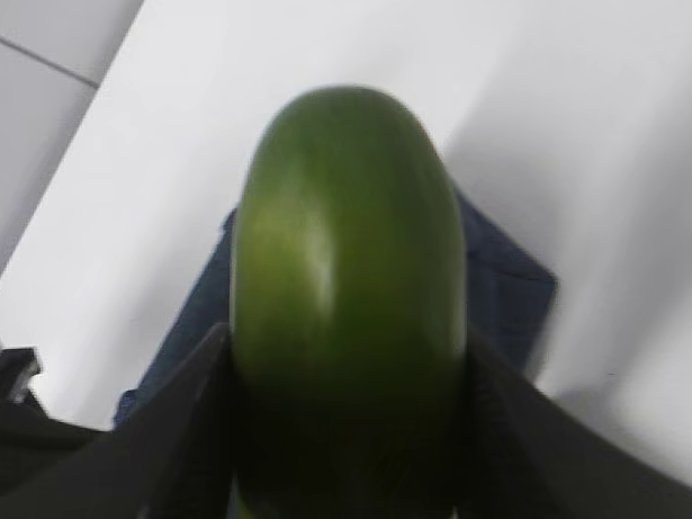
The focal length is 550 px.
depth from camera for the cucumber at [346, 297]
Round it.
3 in

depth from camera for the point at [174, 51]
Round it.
23 in

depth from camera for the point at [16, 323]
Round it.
26 in

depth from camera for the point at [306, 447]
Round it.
4 in

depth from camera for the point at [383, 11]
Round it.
18 in

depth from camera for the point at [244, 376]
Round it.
4 in

